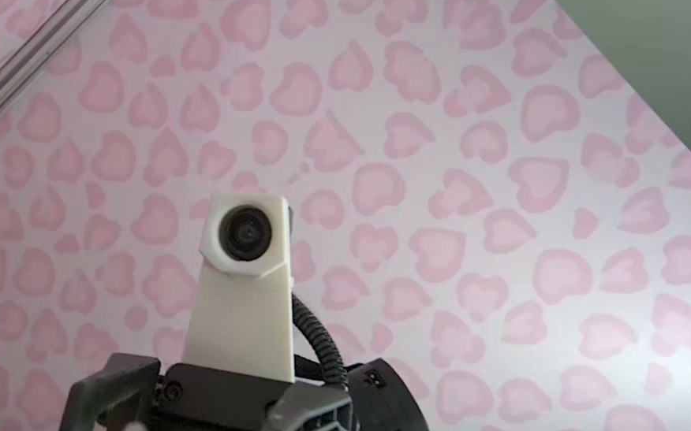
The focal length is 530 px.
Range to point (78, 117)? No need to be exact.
29 inches.
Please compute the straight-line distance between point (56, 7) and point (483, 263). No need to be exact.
27 inches.
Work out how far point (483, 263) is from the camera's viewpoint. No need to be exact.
32 inches.
